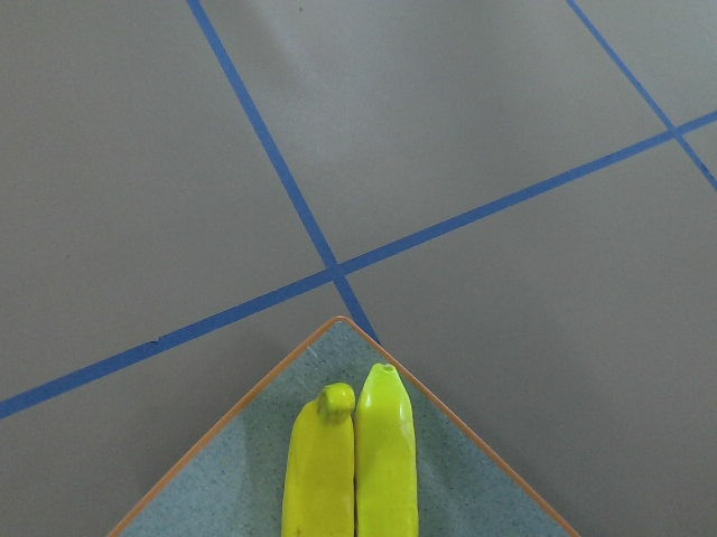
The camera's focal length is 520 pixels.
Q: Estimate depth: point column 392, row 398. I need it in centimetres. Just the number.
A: 27.8
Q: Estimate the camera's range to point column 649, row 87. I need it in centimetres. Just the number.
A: 55.4
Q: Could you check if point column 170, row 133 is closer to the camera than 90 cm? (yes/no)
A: yes
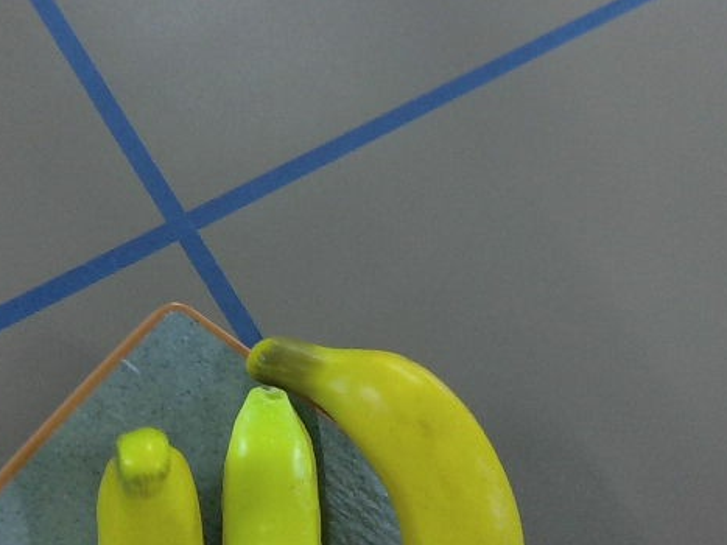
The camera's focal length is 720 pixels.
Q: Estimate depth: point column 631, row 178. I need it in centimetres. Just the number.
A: 41.7
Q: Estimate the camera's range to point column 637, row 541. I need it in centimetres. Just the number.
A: 35.0
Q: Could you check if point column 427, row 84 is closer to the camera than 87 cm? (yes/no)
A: yes
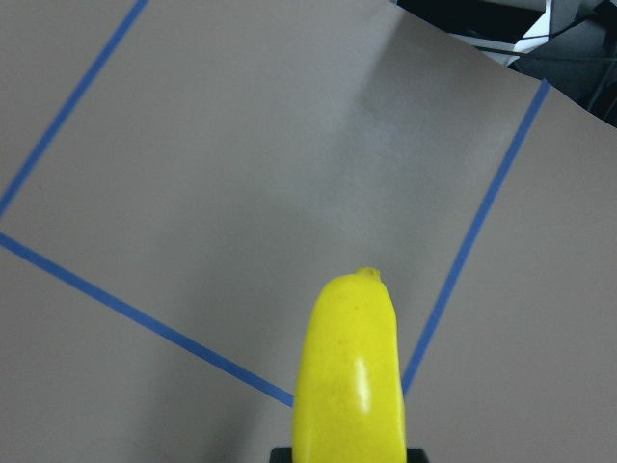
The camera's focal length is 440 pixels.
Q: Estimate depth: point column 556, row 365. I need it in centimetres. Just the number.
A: 42.7
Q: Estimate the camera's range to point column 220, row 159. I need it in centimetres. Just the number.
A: 43.3
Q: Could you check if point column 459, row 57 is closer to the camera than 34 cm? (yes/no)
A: no
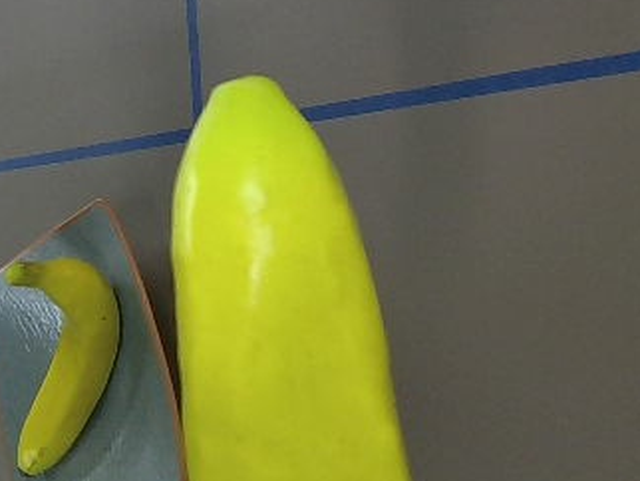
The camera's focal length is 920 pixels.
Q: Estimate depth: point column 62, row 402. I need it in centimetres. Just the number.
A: 66.9
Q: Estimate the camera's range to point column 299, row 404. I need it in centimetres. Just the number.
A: 14.1
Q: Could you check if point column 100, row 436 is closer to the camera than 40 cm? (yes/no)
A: no
